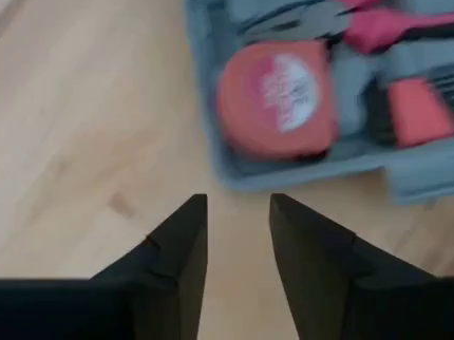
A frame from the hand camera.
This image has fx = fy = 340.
| vertical aim offset for the round red tape measure seen at (279,86), gripper frame | 2.8 cm up |
| gripper advance to level with the round red tape measure seen at (279,86) | 8.0 cm |
| lateral move to align with the round red tape measure seen at (279,86) | 2.5 cm right |
